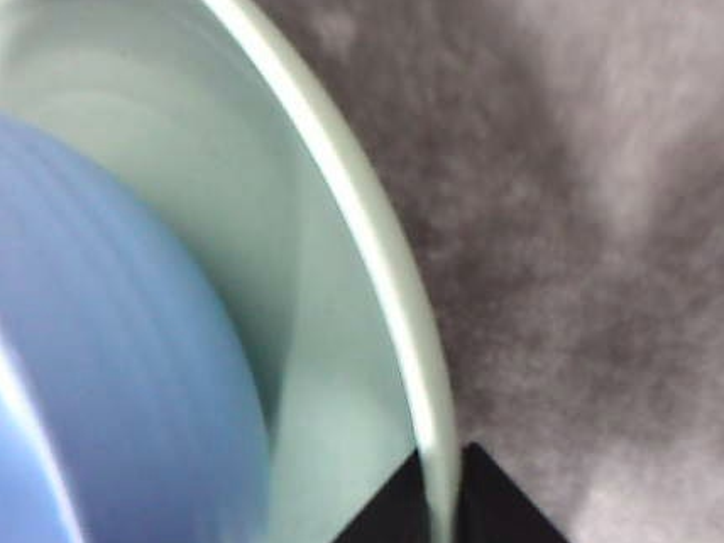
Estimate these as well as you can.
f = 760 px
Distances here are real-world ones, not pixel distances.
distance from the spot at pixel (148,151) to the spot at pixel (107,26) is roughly 2.4 cm
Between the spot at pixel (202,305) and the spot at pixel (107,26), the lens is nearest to the spot at pixel (202,305).
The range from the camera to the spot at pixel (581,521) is 12.7 cm.
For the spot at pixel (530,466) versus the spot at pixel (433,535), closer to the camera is the spot at pixel (433,535).
